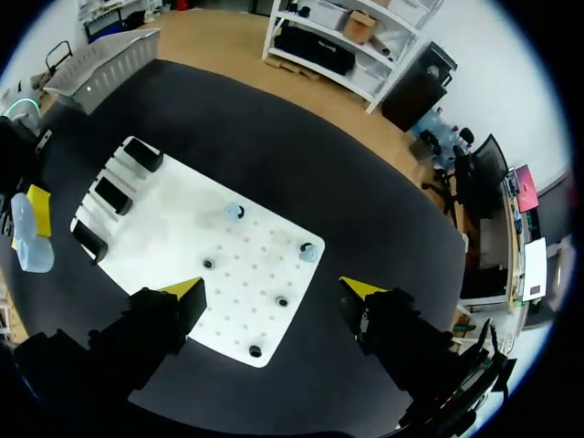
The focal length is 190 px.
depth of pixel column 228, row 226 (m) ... 0.19
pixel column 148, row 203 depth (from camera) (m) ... 0.18
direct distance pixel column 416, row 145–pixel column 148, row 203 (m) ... 1.92
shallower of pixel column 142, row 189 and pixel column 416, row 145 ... pixel column 142, row 189
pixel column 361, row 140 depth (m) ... 1.30
